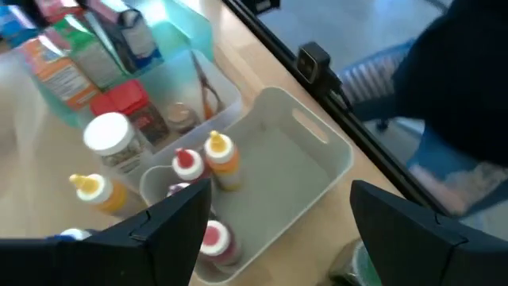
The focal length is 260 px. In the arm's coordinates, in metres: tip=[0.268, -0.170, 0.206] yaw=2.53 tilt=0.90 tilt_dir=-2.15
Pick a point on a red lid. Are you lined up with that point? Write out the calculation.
Red lid: at (186, 159)
Where the gripper would land if lowered straight down: (274, 261)
Error right in the picture: about -0.081 m
Error up in the picture: about 0.074 m
Picture right, in the arm's axes = (cos(yaw), sin(yaw)) = (cos(2.53), sin(2.53)) = (-0.819, 0.574)
Picture up, in the arm's axes = (-sin(yaw), cos(yaw)) = (-0.574, -0.819)
Move = error right * picture right + error up * picture up = -0.081 * (-0.819, 0.574) + 0.074 * (-0.574, -0.819) = (0.024, -0.107) m
Target = tip + move = (0.268, -0.170) + (0.024, -0.107) = (0.292, -0.277) m
Length of the move = sqrt(0.024^2 + (-0.107)^2) = 0.110 m
Lined up (within 0.02 m)? 0.110 >= 0.02, so no
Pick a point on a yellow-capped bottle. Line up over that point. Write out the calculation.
Yellow-capped bottle: at (103, 193)
Where the gripper would land if lowered straight down: (274, 261)
Error right in the picture: about -0.164 m
Error up in the picture: about 0.049 m
Picture right, in the arm's axes = (cos(yaw), sin(yaw)) = (cos(2.53), sin(2.53)) = (-0.819, 0.574)
Picture up, in the arm's axes = (-sin(yaw), cos(yaw)) = (-0.574, -0.819)
Move = error right * picture right + error up * picture up = -0.164 * (-0.819, 0.574) + 0.049 * (-0.574, -0.819) = (0.106, -0.134) m
Target = tip + move = (0.268, -0.170) + (0.106, -0.134) = (0.374, -0.304) m
Length of the move = sqrt(0.106^2 + (-0.134)^2) = 0.171 m
Lined up to begin with (within 0.02 m)? 0.171 >= 0.02, so no
